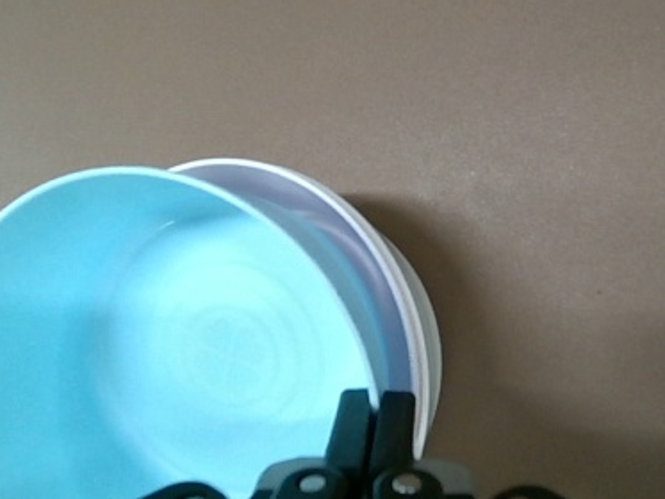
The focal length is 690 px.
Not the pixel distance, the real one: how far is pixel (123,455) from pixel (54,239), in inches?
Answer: about 2.5 in
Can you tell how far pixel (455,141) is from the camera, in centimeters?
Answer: about 21.8 cm
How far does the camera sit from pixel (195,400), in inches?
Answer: about 7.9 in
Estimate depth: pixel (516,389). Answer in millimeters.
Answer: about 208 mm
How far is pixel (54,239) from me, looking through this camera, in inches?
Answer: about 6.9 in
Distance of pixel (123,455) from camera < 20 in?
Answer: yep
